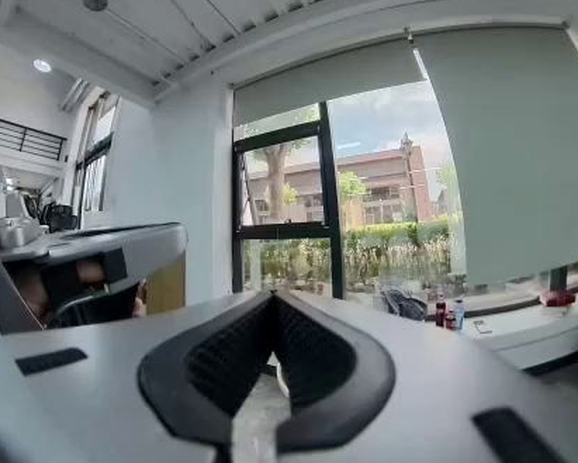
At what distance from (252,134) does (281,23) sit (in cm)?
102.7

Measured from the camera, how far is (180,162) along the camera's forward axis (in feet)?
5.87

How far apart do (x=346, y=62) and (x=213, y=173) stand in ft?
4.75

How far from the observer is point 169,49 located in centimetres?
142.6

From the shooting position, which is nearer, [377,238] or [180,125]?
[377,238]

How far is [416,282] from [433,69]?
59.85 inches

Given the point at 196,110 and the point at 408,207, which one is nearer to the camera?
the point at 408,207

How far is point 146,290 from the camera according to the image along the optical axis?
1939mm

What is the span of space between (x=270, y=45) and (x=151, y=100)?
1623mm

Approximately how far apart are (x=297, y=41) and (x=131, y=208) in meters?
2.54

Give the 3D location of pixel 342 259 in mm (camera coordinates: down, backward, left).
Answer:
(204, -1509, -377)

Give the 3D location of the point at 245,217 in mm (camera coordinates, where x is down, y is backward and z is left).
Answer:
(-122, -1904, 396)

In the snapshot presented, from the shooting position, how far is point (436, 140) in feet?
3.92

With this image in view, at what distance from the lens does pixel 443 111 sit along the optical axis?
112.7cm

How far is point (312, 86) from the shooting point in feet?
4.85

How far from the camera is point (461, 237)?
1.20 m

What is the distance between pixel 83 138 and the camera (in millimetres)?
4013

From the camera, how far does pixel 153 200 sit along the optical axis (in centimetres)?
196.0

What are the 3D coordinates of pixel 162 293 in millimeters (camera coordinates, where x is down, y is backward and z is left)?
(635, -1849, 1190)

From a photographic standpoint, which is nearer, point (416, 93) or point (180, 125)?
point (416, 93)

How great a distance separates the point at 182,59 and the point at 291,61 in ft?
4.00
